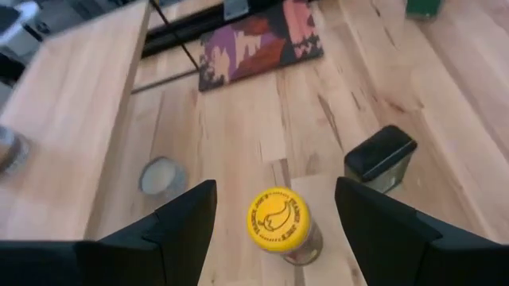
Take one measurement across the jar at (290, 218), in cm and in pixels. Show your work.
Actual size ≈ 4.4 cm
Edge pixels: (273, 252), (301, 198)
Size in the image = √((301 - 273)² + (252 - 198)²) = 61 px
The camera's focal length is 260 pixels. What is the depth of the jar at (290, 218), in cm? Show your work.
Distance = focal length × actual size / size in the image = 260 × 4.4 / 61 = 18.8 cm
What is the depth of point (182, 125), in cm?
42.5
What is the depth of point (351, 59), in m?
0.39
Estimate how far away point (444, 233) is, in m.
0.06
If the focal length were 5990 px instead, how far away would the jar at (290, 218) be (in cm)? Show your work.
Distance = focal length × actual size / size in the image = 5990 × 4.4 / 61 = 432.1 cm
